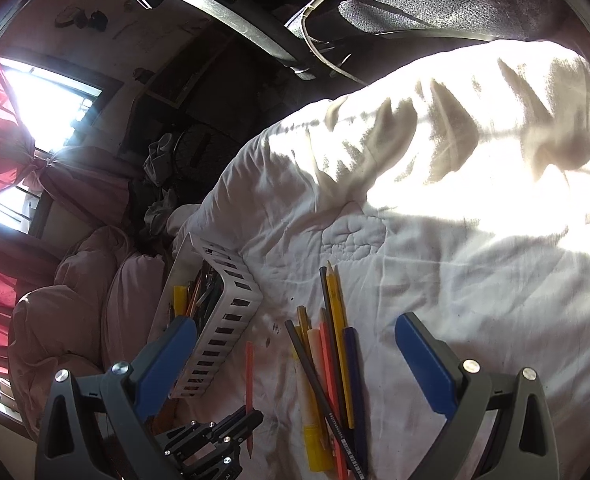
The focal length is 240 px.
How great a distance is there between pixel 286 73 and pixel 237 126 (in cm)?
47.7

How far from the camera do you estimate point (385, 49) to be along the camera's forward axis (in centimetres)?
16.6

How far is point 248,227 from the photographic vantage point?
32.2cm

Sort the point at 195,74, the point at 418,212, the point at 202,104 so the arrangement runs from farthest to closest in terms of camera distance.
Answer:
1. the point at 202,104
2. the point at 195,74
3. the point at 418,212

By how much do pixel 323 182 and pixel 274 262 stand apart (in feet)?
0.436

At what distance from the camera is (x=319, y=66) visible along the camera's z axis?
241 millimetres

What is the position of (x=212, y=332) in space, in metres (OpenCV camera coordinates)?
(-0.103, 0.114, 0.274)

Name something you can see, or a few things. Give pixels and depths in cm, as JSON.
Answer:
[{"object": "basket", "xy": [223, 328], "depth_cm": 28.2}]

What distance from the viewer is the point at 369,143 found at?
0.140m

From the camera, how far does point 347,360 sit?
15.7cm

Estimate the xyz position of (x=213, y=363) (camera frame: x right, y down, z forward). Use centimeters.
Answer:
(-11.8, 17.8, 30.6)

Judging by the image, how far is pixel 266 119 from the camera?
4.106 feet

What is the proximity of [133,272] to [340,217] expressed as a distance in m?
0.486

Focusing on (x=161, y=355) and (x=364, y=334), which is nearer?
(x=161, y=355)

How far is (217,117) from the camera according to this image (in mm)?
1138

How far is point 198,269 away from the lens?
355 mm

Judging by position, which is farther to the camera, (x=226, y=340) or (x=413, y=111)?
(x=226, y=340)

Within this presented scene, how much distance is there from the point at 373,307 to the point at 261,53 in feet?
5.619
